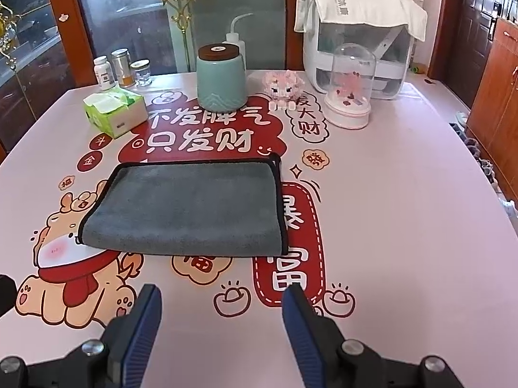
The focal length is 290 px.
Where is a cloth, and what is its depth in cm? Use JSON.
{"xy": [168, 207], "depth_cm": 44.0}
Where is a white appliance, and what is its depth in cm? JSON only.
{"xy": [338, 11], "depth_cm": 47.0}
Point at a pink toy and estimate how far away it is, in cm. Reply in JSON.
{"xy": [282, 87], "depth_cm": 57.8}
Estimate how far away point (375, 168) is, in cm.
47.9
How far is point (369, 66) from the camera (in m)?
0.468
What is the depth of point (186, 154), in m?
0.537
